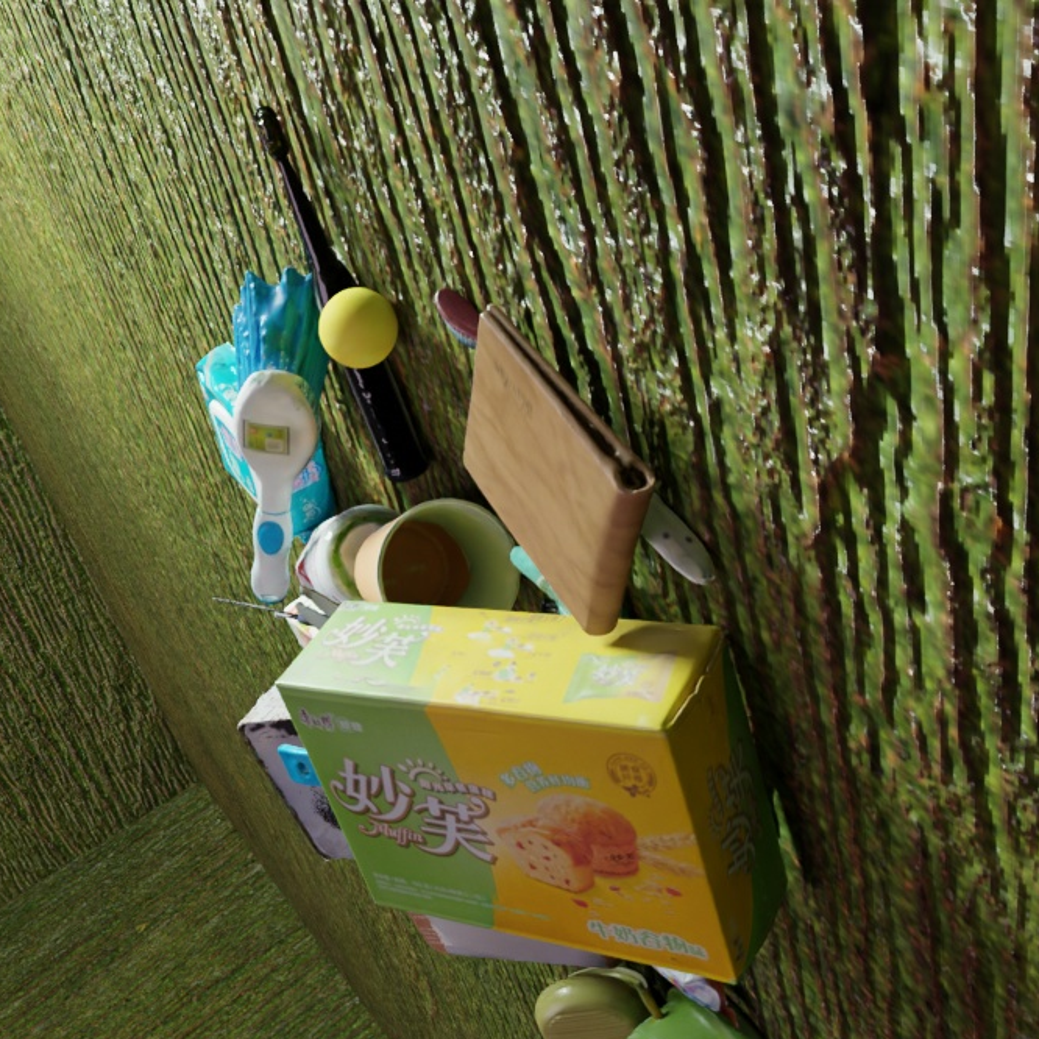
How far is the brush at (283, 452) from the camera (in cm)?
89.5
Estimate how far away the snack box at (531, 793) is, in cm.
67.7
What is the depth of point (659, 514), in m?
0.606
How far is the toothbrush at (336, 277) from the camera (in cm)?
75.6
